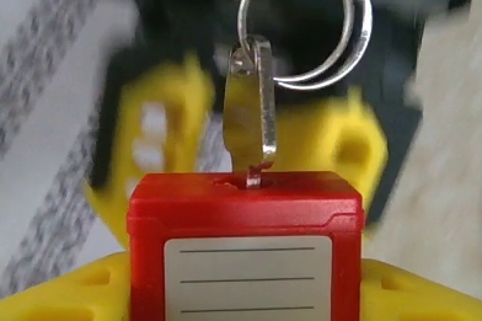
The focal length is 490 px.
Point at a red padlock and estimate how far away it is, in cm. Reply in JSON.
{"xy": [247, 273], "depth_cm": 7.6}
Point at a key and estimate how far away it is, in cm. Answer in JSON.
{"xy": [247, 117], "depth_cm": 8.7}
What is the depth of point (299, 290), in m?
0.077
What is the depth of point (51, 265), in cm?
58.1
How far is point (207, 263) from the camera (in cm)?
7.6
